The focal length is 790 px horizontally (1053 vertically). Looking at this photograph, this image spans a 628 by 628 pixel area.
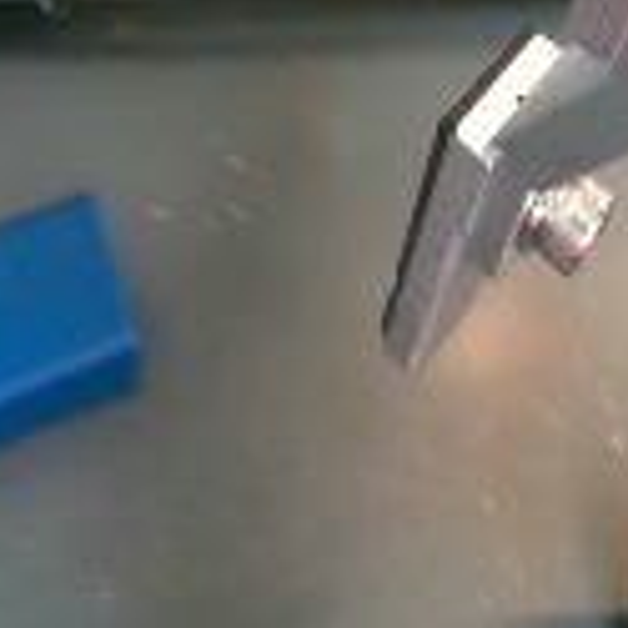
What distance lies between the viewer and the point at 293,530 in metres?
0.173

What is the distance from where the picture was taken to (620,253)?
8.41 inches

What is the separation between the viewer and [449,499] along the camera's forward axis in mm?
180

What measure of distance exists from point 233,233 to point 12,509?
0.076m

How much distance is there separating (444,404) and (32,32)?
14.3 cm

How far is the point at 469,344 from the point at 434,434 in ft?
0.069

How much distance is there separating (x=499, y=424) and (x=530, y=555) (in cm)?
2.3

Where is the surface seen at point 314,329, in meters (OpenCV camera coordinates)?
(0.000, 0.003, 0.194)

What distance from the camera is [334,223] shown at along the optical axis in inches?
8.20

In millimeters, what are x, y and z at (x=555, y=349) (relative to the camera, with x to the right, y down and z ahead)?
(57, 6, 200)

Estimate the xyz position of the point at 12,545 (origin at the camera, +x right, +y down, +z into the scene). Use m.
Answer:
(-0.065, 0.038, 0.163)

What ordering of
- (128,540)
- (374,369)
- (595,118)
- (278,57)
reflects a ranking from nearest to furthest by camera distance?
1. (595,118)
2. (128,540)
3. (374,369)
4. (278,57)

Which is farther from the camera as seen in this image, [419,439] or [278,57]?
[278,57]

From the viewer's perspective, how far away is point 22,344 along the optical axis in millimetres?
167

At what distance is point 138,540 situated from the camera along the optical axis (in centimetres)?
16.7

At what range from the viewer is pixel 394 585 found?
0.171 metres

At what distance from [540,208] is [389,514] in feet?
0.241

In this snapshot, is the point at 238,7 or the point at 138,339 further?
the point at 238,7

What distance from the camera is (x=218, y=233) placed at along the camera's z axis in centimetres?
20.3

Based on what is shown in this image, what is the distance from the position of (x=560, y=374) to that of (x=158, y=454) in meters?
0.095

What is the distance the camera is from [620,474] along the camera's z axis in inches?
7.39

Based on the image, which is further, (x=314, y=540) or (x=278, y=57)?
(x=278, y=57)

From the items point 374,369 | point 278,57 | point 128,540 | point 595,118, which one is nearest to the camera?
point 595,118
